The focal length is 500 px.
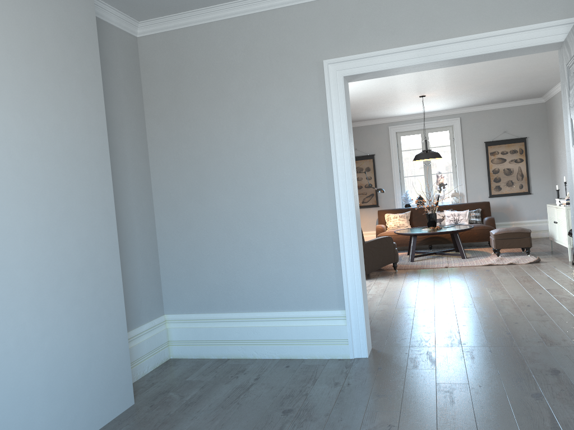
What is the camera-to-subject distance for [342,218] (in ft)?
12.0

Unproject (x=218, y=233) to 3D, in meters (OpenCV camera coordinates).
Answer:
(-0.54, 0.17, 3.96)

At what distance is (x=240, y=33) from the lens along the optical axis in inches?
151

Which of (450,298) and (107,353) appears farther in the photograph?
(450,298)

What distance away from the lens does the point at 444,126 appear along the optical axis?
1029 centimetres

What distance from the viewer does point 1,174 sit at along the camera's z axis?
234 centimetres

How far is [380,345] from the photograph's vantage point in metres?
3.93

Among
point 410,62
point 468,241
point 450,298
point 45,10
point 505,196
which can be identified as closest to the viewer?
point 45,10

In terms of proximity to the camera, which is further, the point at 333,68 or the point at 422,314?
the point at 422,314

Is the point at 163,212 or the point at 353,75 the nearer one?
the point at 353,75

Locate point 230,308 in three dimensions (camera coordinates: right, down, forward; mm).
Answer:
(-454, 770, 3963)

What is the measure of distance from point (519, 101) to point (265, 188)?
788 centimetres

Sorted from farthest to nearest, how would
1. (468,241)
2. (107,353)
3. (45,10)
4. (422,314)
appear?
(468,241), (422,314), (107,353), (45,10)

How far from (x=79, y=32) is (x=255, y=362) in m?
2.57

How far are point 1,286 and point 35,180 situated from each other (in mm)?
563

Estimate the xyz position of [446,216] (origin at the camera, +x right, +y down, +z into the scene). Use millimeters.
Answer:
(3050, 88, 9506)

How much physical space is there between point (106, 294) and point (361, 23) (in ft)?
8.29

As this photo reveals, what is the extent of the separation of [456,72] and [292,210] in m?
4.25

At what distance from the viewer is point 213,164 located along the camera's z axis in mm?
3940

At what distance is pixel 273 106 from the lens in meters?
3.78

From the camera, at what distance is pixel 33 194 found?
2518 mm

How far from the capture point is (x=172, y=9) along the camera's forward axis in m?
3.79

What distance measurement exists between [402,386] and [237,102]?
2356 millimetres
